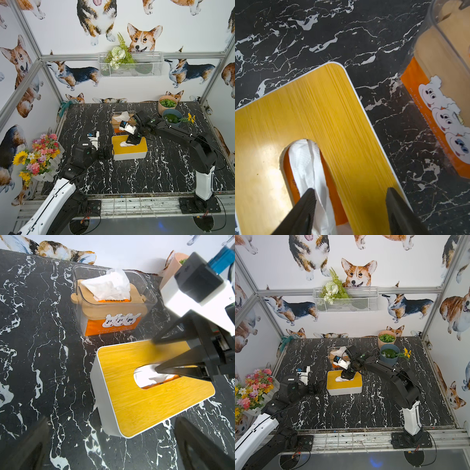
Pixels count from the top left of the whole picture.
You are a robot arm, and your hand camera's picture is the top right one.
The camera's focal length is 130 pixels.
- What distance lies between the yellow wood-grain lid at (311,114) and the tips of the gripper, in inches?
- Estimated at 2.7 inches.
